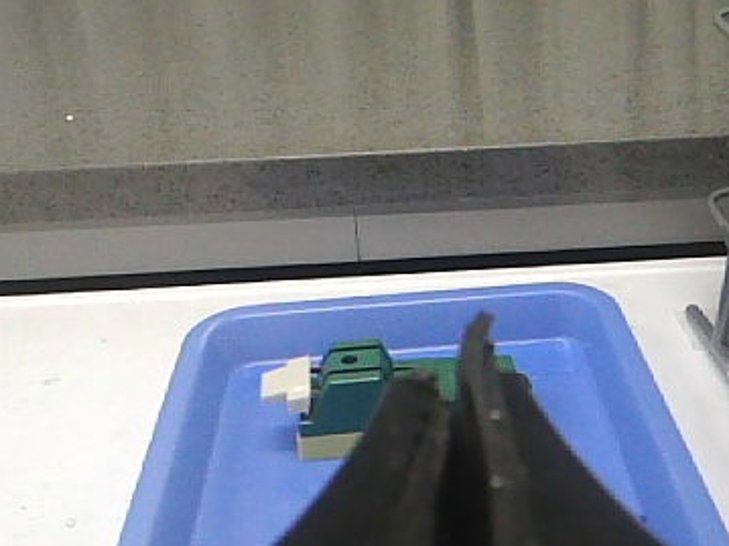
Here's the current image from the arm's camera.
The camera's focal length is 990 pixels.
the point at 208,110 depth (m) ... 0.800
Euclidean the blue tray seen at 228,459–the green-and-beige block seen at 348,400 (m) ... 0.077
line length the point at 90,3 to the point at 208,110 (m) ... 0.505
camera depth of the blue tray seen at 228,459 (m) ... 0.550
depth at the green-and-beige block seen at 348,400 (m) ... 0.523
